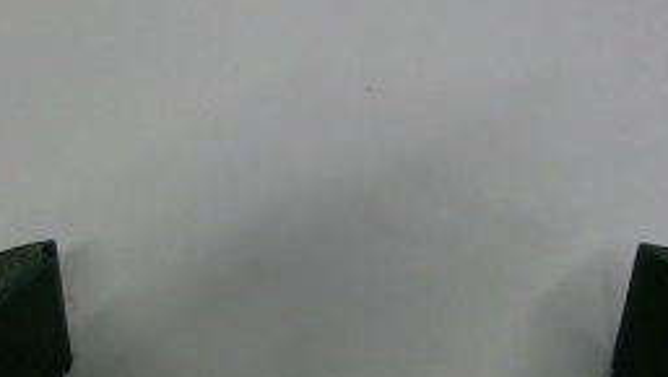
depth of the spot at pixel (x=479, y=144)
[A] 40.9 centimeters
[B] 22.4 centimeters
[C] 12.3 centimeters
[C] 12.3 centimeters
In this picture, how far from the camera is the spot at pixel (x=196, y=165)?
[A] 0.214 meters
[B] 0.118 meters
[B] 0.118 meters
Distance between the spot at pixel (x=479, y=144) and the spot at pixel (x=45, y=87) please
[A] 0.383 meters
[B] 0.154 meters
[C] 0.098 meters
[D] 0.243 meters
[C] 0.098 meters
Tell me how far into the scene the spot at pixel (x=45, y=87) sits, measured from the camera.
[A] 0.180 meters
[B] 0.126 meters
[B] 0.126 meters
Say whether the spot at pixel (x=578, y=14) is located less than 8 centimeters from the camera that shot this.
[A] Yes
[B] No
[B] No
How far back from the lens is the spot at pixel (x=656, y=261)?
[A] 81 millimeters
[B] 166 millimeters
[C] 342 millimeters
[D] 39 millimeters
[A] 81 millimeters
